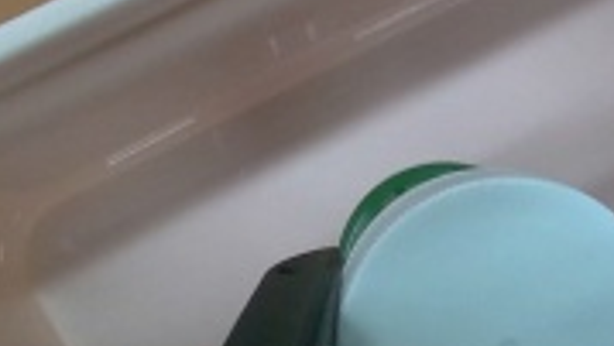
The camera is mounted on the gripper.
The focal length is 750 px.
### Quick one: point (32, 56) or point (337, 149), which is farther out from the camera?
Point (337, 149)

### which one closer to camera, point (231, 94) or point (550, 248)?
Point (550, 248)

### Give the depth of point (495, 155) relative to the camera. Answer in inches.
8.1 inches

